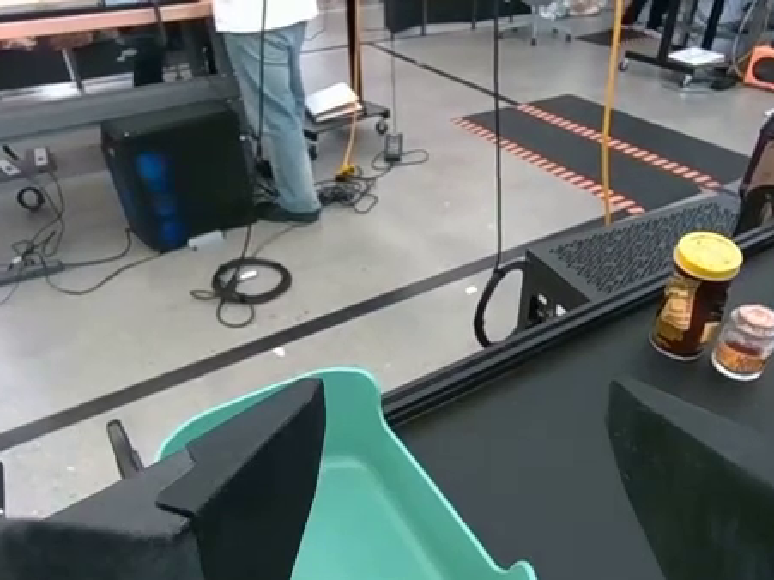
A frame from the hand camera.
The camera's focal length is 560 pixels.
Which way should the yellow-lidded jar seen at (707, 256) slide to reach the farther side edge of the photo, left or right?
Left

If the yellow-lidded jar were slid straight up to the top edge of the photo, would it still be in the right half?
Yes

